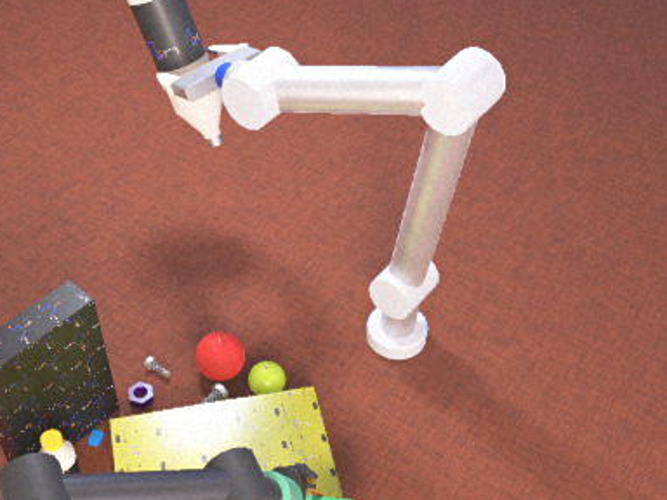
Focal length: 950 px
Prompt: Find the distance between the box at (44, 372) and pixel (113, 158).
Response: 0.74 m

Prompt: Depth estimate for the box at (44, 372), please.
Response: 1.36 m

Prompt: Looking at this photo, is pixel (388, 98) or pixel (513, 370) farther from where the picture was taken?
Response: Pixel (513, 370)

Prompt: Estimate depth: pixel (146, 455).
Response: 1.45 m

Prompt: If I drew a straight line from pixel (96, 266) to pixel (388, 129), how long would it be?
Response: 0.71 m

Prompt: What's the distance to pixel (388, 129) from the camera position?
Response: 2.10 m

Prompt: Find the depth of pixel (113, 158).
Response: 2.00 m

